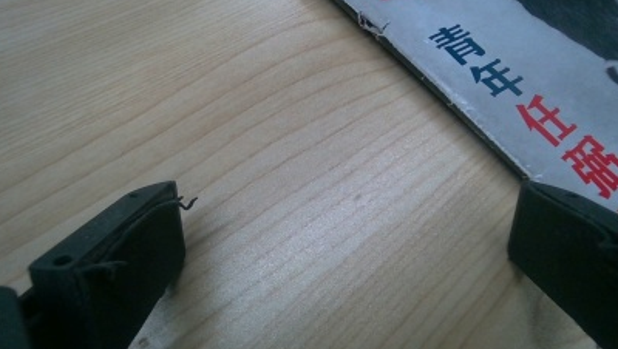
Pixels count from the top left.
The magazine seen at <524, 74> sits 117 millimeters from the camera.
distance from the magazine seen at <524, 74> to the spot at <532, 113> is roughly 17 millimeters
Straight-line distance, the spot at <385, 147> to the spot at <164, 286>: 75 millimeters.
